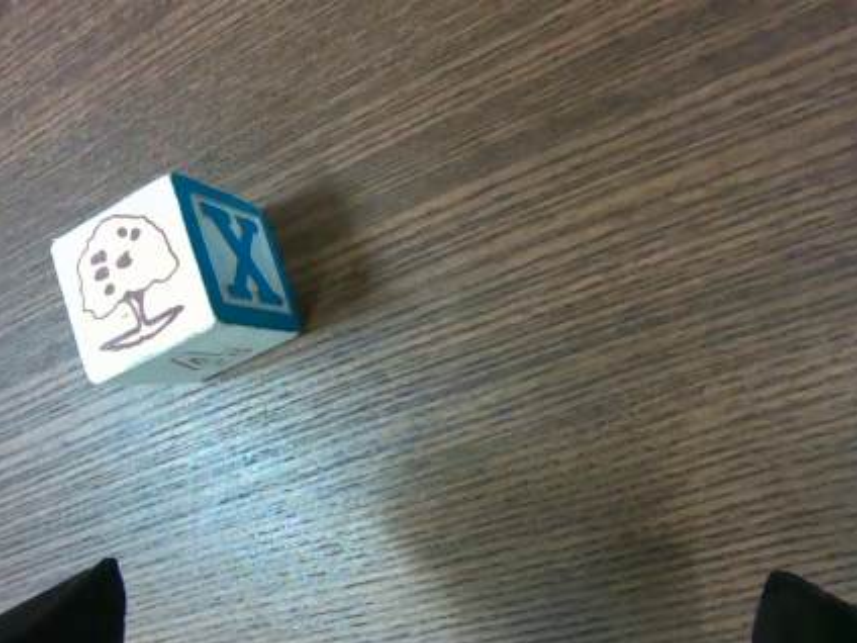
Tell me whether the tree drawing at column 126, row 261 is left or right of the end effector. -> Left.
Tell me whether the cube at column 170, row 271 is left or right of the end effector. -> Left.
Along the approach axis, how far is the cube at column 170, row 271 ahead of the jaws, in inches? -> ~1.6 in.
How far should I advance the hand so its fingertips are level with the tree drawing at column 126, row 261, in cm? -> ~4.3 cm.
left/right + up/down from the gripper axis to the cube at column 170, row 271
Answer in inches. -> 1.9 in to the left, 1.5 in up.
